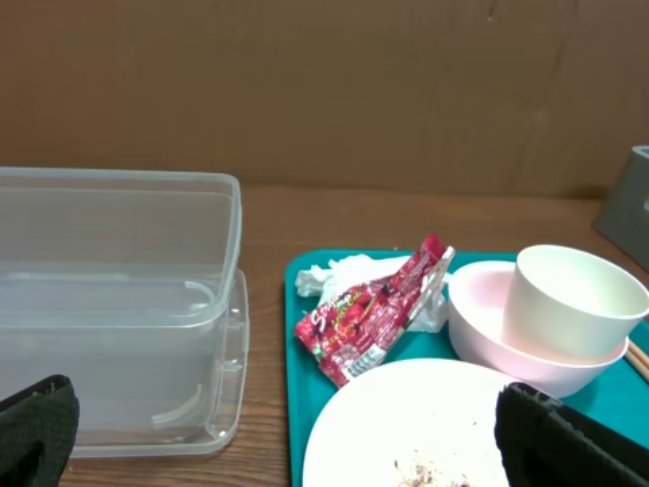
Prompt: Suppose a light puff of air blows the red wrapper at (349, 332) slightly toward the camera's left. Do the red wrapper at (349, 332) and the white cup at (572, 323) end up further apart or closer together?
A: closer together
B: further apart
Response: B

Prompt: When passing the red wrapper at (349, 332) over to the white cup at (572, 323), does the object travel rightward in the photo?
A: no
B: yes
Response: B

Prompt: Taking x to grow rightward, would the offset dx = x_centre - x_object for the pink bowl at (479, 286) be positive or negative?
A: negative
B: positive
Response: A

